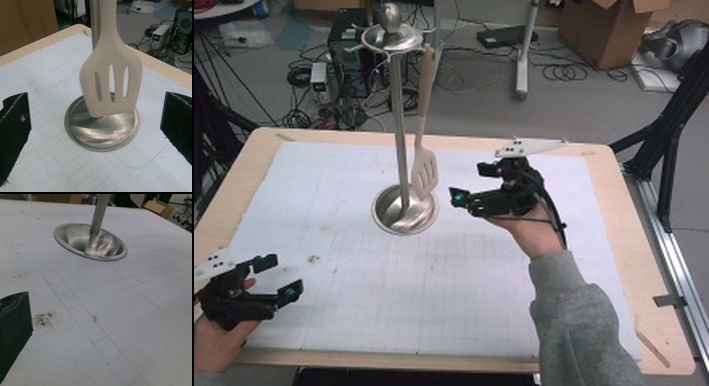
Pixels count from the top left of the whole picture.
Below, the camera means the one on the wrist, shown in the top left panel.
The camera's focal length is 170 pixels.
### Quick one: how much further out is the spot at (24, 34) than the spot at (41, 155) in inches?
59.3 inches

### Which object lies further away from the lens, the spot at (181, 167) or the spot at (55, 130)?
the spot at (55, 130)

### Give me the direct distance from the spot at (144, 22) to the spot at (24, 34). [inches]
56.0 inches

### Which is further off, the spot at (145, 110) or the spot at (144, 22)?
the spot at (144, 22)

### distance camera the spot at (113, 133)
[inches]
12.8 inches

